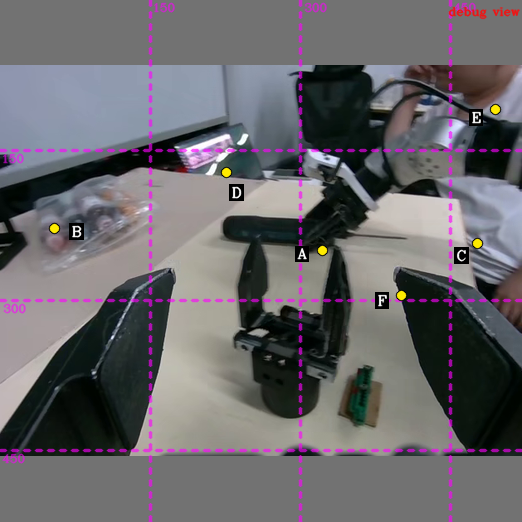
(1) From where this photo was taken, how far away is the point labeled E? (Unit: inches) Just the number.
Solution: 31.6
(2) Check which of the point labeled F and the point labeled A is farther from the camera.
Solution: point labeled A
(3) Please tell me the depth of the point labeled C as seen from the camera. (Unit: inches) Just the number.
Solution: 32.4
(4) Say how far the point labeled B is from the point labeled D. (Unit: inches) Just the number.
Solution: 22.7
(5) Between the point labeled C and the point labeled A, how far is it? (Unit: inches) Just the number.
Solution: 23.0
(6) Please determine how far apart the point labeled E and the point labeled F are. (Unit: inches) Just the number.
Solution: 38.0
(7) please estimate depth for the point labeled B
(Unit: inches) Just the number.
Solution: 19.5
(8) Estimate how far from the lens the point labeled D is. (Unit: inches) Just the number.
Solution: 38.9
